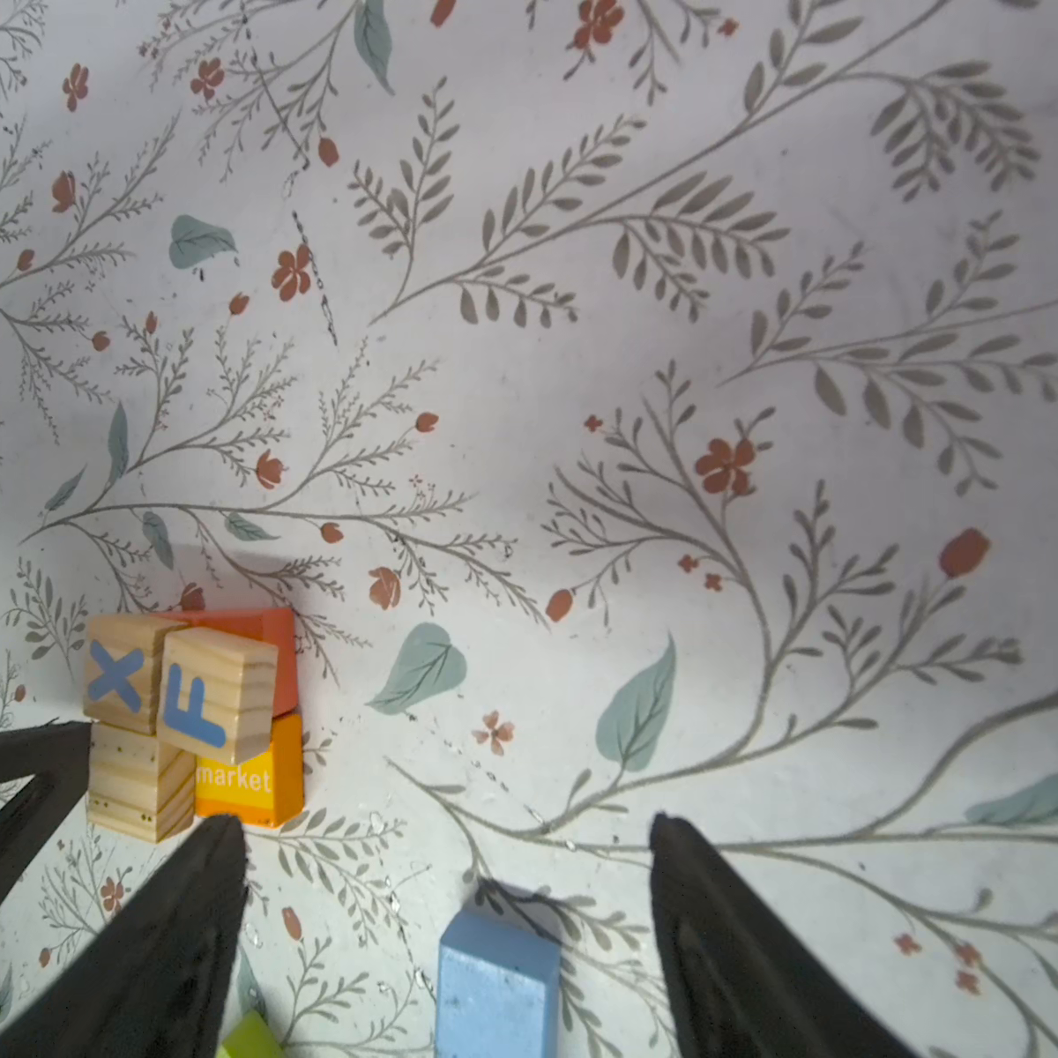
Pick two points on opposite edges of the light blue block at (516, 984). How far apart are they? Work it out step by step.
True size: about 3.1 cm
Edge pixels: (438, 983), (559, 986)
Size in the image = sqrt((559 - 438)^2 + (986 - 983)^2) = 121 px
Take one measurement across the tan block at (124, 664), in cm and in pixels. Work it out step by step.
True size: about 3.3 cm
Edge pixels: (108, 723), (138, 615)
Size in the image = sqrt((138 - 108)^2 + (723 - 615)^2) = 112 px
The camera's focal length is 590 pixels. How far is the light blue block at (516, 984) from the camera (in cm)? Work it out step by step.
Depth = focal length * true size / size in the image = 590 * 3.1 / 121 = 15.1 cm
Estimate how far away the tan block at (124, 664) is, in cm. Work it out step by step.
Depth = focal length * true size / size in the image = 590 * 3.3 / 112 = 17.4 cm
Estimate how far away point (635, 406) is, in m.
0.148
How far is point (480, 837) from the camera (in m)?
0.163
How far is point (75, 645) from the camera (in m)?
0.233
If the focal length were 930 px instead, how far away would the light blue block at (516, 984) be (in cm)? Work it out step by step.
Depth = focal length * true size / size in the image = 930 * 3.1 / 121 = 23.8 cm
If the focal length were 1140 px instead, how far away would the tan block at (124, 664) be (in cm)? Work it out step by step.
Depth = focal length * true size / size in the image = 1140 * 3.3 / 112 = 33.6 cm
